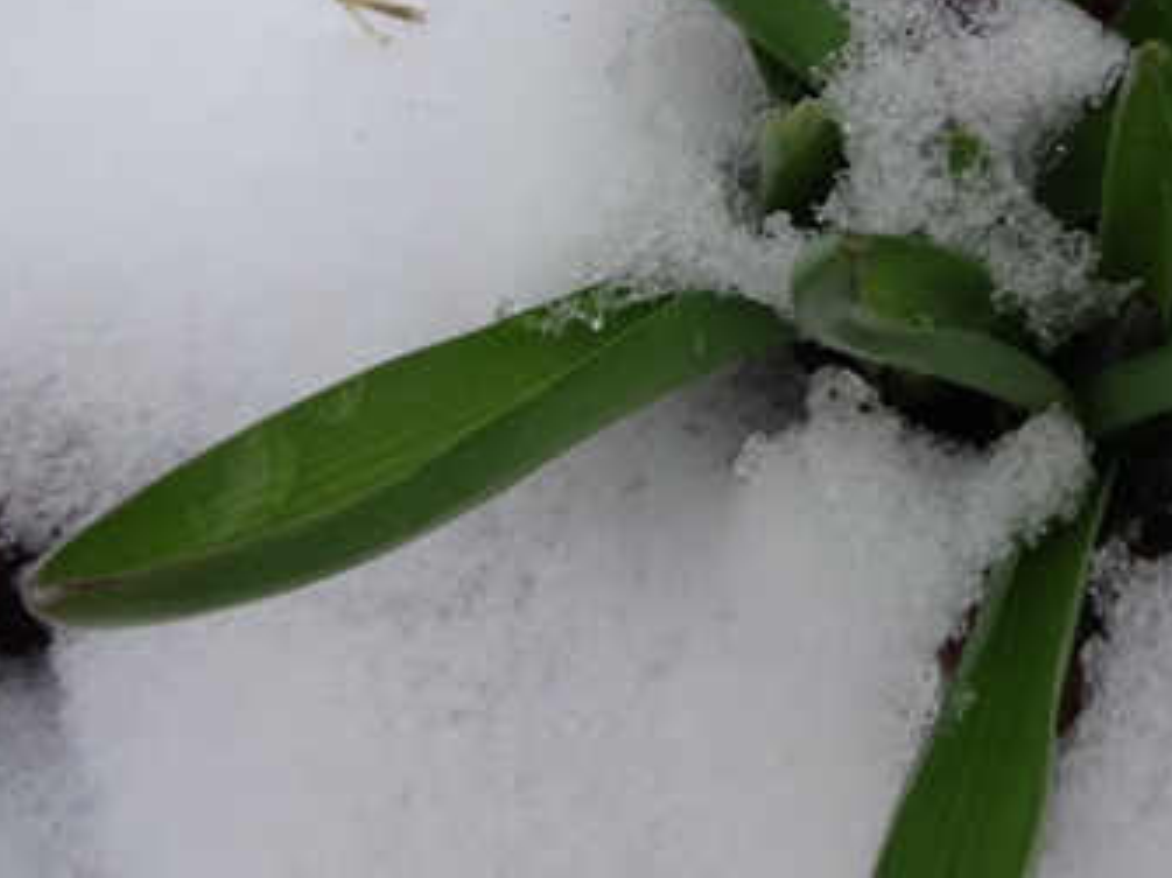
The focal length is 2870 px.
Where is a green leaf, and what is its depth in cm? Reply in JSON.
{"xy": [393, 456], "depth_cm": 35.4}
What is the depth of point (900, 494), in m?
0.42
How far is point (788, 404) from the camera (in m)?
0.43
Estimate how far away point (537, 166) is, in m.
0.43
